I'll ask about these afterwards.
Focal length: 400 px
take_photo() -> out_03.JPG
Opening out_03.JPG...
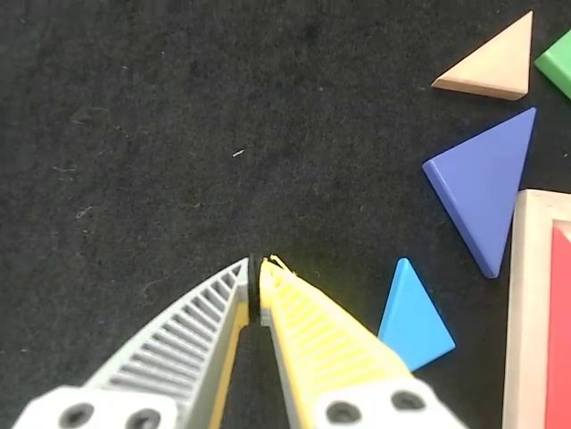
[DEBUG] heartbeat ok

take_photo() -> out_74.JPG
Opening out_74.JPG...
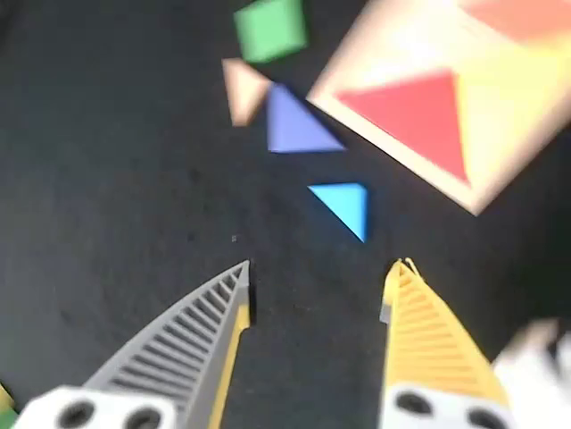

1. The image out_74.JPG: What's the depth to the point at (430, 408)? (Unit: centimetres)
7.2 cm, roughly.
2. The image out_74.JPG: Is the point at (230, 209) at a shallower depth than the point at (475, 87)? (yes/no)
No.
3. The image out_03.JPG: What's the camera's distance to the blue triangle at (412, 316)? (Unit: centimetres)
Approximately 13.9 cm.
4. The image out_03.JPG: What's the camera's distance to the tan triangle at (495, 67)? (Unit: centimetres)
Its depth is about 15.6 cm.
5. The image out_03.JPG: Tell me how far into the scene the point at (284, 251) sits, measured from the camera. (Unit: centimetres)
Close to 15.1 cm.
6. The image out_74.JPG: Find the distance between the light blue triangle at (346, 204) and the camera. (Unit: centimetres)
Around 25.6 cm.
